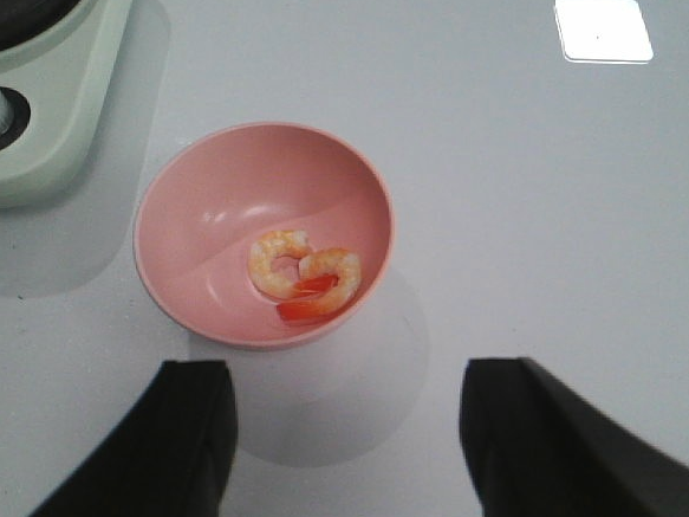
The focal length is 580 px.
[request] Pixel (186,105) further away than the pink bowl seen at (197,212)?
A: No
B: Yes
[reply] B
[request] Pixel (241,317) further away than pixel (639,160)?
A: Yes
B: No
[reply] B
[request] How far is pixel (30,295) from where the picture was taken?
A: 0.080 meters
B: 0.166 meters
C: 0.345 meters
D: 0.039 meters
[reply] C
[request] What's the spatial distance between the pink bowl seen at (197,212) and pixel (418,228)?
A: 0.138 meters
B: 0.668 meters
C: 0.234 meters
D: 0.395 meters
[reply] A
